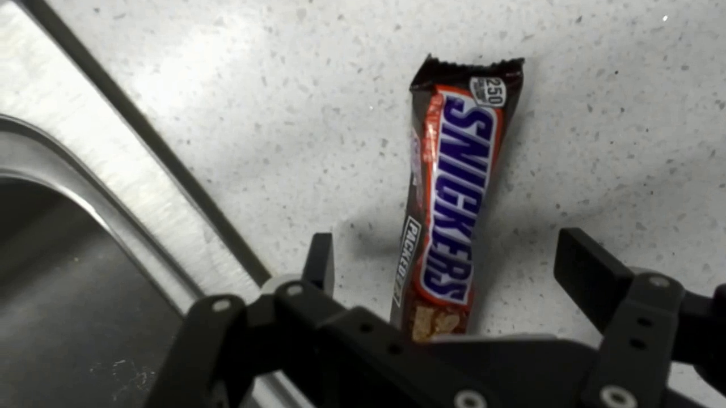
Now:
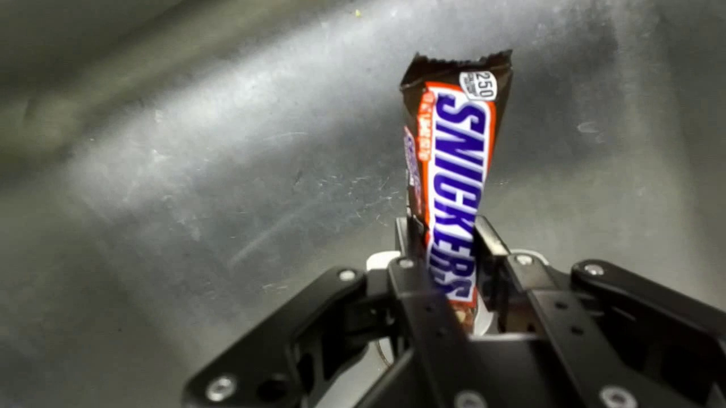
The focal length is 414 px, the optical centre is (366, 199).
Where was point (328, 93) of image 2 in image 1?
[76, 309]
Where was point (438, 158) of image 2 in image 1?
moved
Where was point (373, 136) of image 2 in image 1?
[117, 333]
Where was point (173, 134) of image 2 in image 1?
out of view
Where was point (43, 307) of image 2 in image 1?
out of view
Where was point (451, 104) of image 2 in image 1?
moved
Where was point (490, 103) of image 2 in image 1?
moved
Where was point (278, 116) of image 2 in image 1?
[47, 328]
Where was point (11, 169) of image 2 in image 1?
out of view
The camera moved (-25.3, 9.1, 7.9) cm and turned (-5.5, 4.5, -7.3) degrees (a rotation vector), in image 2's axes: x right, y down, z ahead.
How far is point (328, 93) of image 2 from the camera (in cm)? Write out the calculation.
Match in image 1: (76, 309)
Lens distortion: small
Corrected for the turn = (76, 309) rotated by (5.5, -4.5, 7.3) degrees = (20, 232)
Shift in x = 20 − 328 = -308 px
Pixels from centre = 20 − 366 = -346 px
Depth = (focal length × move right − pixels from centre × move ahead) ÷ shift = (414 × (-25.3) − (-346) × 7.9) ÷ (-308) = (-10474.2 − (-2733.4)) ÷ (-308) = -7740.8 ÷ (-308) = 25.1 cm
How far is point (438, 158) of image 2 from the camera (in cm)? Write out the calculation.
Match in image 1: it moved, so can't triangulate
Depth ≈ 13.4 cm
